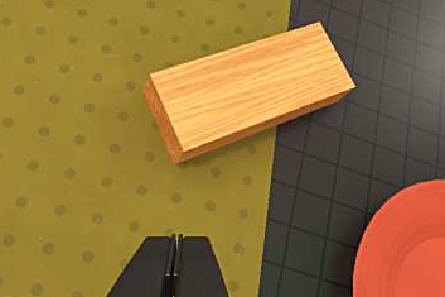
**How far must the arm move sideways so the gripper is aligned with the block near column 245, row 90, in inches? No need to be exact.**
right 1 in

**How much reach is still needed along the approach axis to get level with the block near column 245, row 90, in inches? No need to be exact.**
8 in

